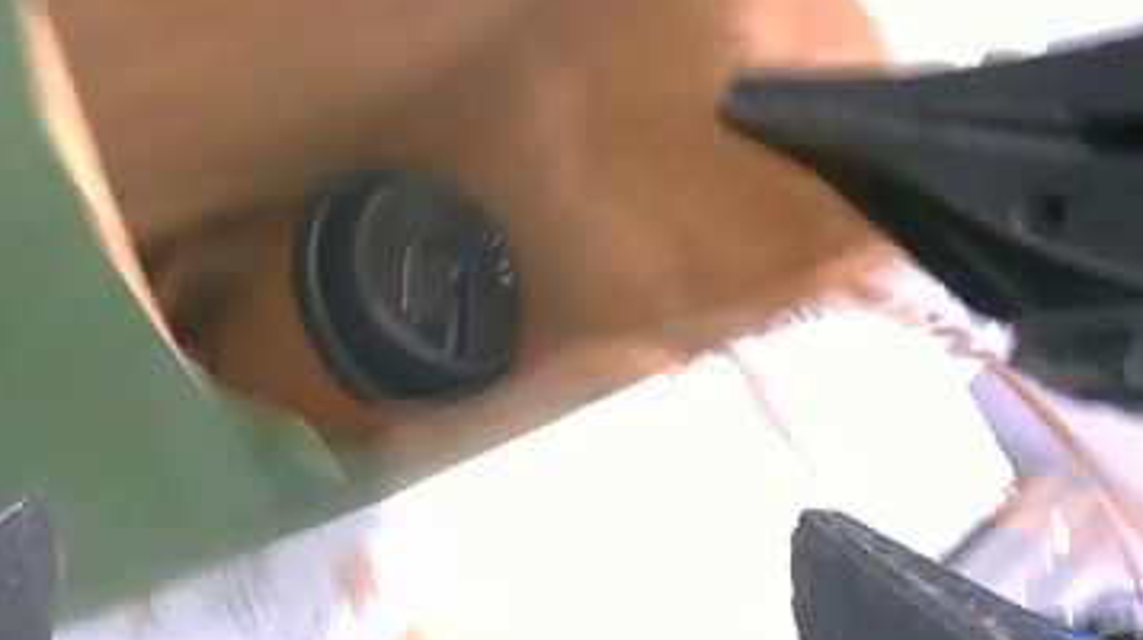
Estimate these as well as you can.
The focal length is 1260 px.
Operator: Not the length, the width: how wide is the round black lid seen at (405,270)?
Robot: 7.1 cm
